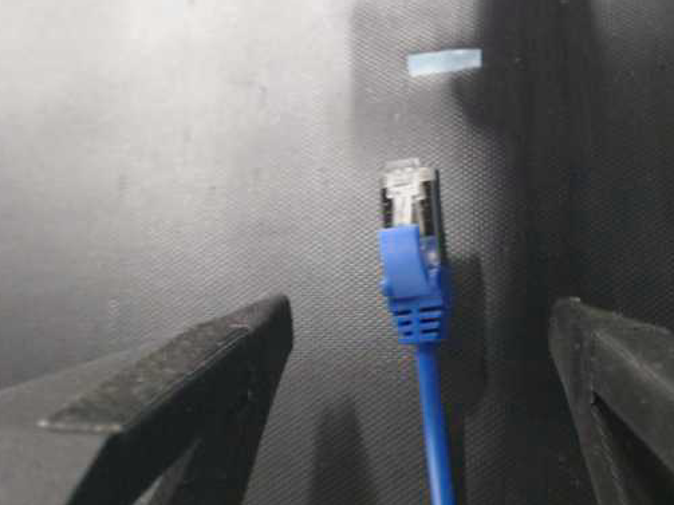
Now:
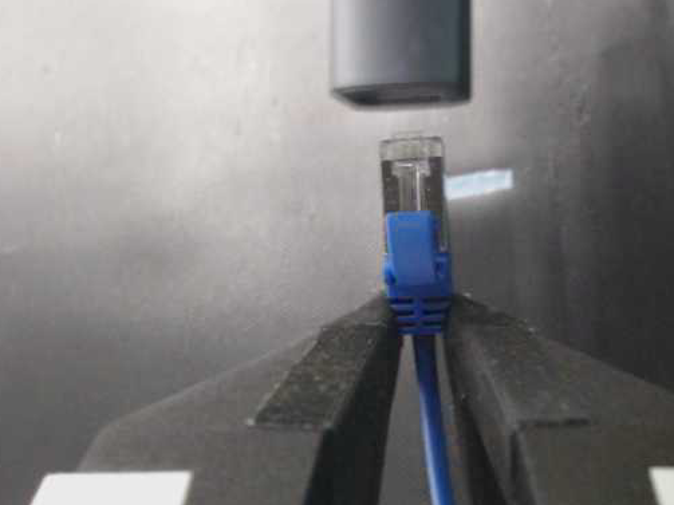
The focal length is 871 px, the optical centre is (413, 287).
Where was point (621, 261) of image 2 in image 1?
[594, 147]
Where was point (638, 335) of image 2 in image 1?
[609, 223]
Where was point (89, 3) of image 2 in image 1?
out of view
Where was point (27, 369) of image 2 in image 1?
out of view
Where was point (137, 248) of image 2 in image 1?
[71, 113]
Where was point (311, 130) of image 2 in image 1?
[270, 1]
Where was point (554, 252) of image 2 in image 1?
[523, 135]
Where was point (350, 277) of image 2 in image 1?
[301, 152]
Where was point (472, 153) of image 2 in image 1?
[442, 30]
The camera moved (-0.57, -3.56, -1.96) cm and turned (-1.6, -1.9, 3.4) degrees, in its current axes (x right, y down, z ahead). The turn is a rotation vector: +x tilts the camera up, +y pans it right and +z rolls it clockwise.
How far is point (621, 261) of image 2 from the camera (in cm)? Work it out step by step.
Match in image 1: (594, 147)
Lens distortion: small
Corrected for the turn = (594, 147) rotated by (1.6, 1.9, -3.4) degrees = (616, 109)
Shift in y = 109 - 261 = -152 px
Pixels from centre = 109 - 287 = -178 px
Depth = (focal length * move down - pixels from centre * move ahead) / shift = (871 * (-3.56) - (-178) * (-1.96)) / (-152) = (-3100.76 - 348.88) / (-152) = -3449.64 / (-152) = 22.7 cm
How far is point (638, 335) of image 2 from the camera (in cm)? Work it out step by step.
Match in image 1: (609, 223)
Lens distortion: small
Corrected for the turn = (609, 223) rotated by (1.6, 1.9, -3.4) degrees = (635, 185)
Shift in y = 185 - 335 = -150 px
Pixels from centre = 185 - 287 = -102 px
Depth = (focal length * move down - pixels from centre * move ahead) / shift = (871 * (-3.56) - (-102) * (-1.96)) / (-150) = (-3100.76 - 199.92) / (-150) = -3300.68 / (-150) = 22.0 cm
